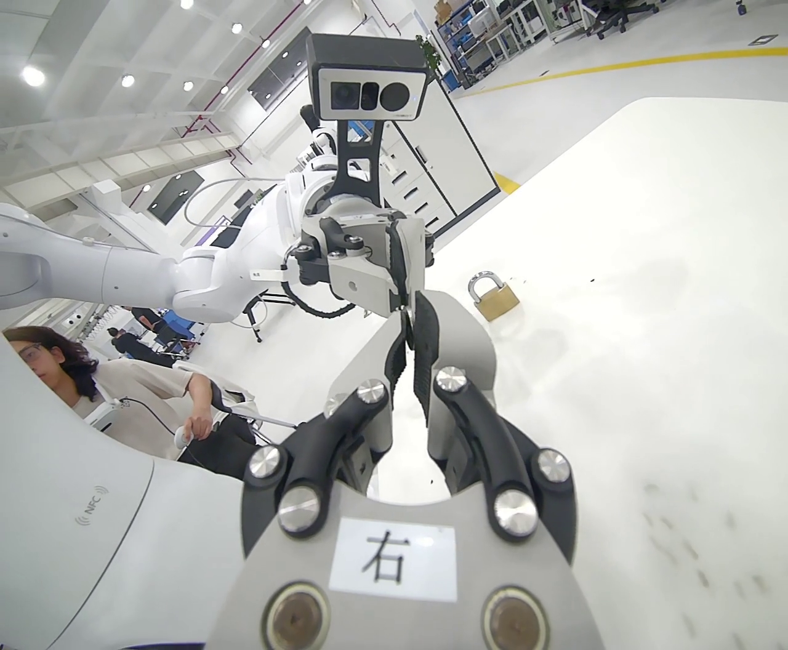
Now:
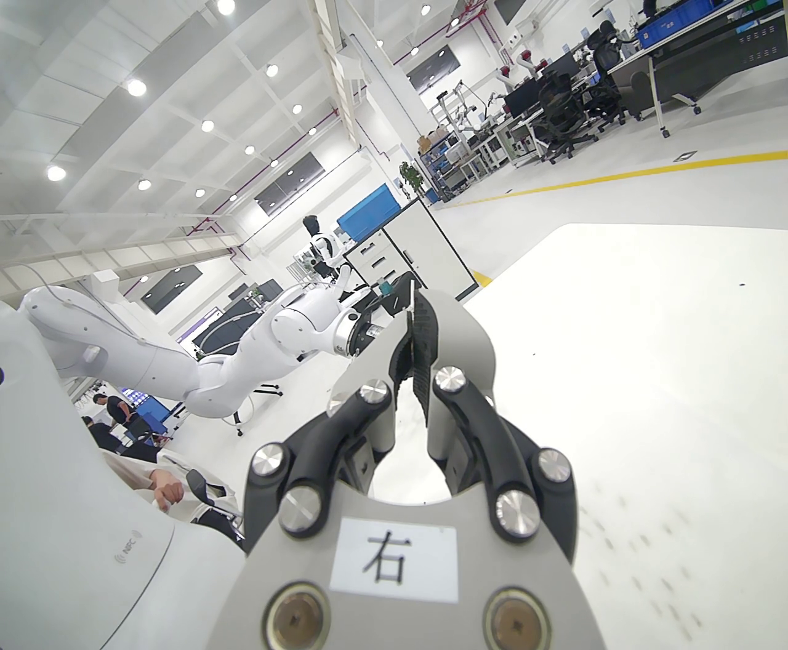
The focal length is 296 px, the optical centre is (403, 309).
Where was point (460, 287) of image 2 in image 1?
[480, 191]
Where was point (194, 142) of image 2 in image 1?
[174, 24]
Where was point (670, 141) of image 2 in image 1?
[746, 20]
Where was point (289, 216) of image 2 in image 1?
[287, 109]
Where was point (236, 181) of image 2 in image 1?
[225, 69]
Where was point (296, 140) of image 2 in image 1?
[289, 12]
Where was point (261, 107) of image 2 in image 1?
out of view
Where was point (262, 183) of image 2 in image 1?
[255, 70]
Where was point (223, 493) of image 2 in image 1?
[241, 399]
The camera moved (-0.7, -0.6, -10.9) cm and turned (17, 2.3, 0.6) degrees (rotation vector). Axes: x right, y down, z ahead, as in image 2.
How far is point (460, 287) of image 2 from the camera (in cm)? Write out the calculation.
Match in image 1: (480, 191)
Lens distortion: small
Without the rotation = (480, 191) rotated by (-17, -2.3, -0.6) degrees = (462, 284)
Shift in y = 284 - 287 = -3 px, too small to triangulate
Depth by eye ≈ 228.3 cm
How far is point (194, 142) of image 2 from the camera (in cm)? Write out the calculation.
Match in image 1: (174, 24)
Lens distortion: too large to triangulate
Depth by eye ≈ 418.1 cm
